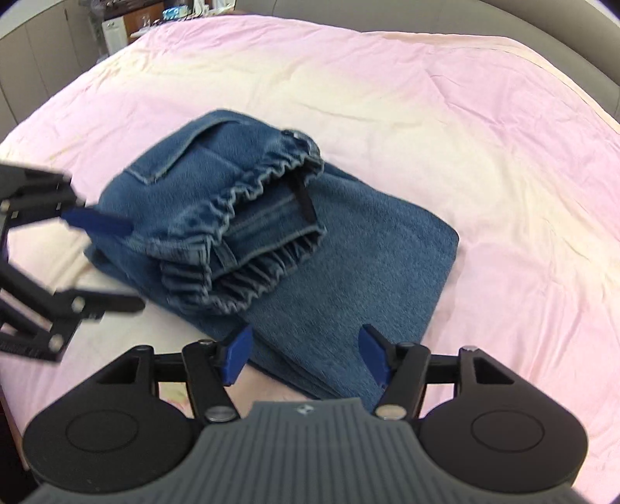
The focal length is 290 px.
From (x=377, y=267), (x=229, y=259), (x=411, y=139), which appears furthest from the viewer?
(x=411, y=139)

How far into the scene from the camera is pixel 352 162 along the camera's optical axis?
1.094ft

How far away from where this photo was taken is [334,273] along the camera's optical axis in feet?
0.830

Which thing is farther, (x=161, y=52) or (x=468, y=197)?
(x=161, y=52)

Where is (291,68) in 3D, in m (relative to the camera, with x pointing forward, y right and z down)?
(0.471, -0.025, -0.381)

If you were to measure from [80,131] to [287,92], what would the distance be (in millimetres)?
425

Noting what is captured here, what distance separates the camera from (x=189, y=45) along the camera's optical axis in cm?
57.8

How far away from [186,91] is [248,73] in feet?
0.411

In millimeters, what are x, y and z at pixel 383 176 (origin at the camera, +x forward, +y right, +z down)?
(322, 93, -104)

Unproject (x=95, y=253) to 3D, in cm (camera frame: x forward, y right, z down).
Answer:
(25.5, -22.7, -1.1)

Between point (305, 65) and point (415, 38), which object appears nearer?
point (305, 65)

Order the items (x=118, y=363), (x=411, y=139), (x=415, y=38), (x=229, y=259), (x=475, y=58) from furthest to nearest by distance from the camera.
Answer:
(x=415, y=38) > (x=475, y=58) > (x=411, y=139) > (x=229, y=259) > (x=118, y=363)

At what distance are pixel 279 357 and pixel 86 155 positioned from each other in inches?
18.13

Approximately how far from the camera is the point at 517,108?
0.388 metres

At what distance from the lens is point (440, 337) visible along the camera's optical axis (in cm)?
22.8

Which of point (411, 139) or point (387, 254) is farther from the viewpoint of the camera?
point (411, 139)

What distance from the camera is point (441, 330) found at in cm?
23.1

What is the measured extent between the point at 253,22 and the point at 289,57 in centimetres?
30.0

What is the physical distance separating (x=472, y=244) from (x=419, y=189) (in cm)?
9.0

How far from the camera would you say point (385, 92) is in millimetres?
432

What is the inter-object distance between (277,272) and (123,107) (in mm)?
515

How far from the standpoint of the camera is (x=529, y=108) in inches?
14.95

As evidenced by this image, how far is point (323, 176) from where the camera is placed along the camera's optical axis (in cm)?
30.1
